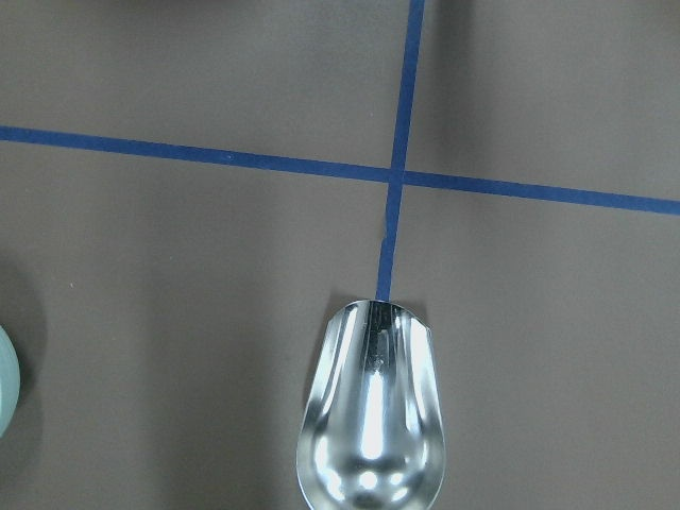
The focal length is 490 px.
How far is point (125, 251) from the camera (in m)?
0.348
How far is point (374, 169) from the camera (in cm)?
34.9
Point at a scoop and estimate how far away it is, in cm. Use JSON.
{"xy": [372, 452], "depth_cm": 32.5}
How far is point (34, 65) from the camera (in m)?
0.341
